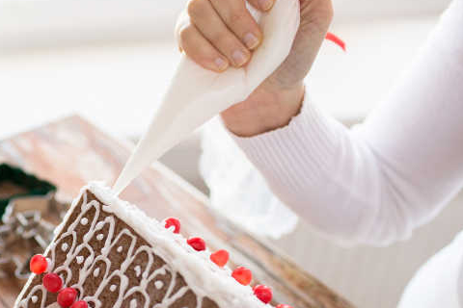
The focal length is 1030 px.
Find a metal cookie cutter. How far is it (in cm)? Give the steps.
Location: (25, 232)
Endpoints: (0, 268), (53, 192)
Span in the image = √((53 − 0)² + (268 − 192)²) = 93 px
Actual span ≈ 8.3 cm
Distance = focal length × actual span / span in the image = 1030 × 8.3 / 93 = 91.9 cm
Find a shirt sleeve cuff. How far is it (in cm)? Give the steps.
Location: (295, 148)
Endpoints: (257, 167), (343, 126)
Span in the image = √((343 − 257)² + (167 − 126)²) = 95 px
Actual span ≈ 8.1 cm
Distance = focal length × actual span / span in the image = 1030 × 8.1 / 95 = 87.8 cm
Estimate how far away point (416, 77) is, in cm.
85.9
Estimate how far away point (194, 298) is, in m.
0.654
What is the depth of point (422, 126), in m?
0.868
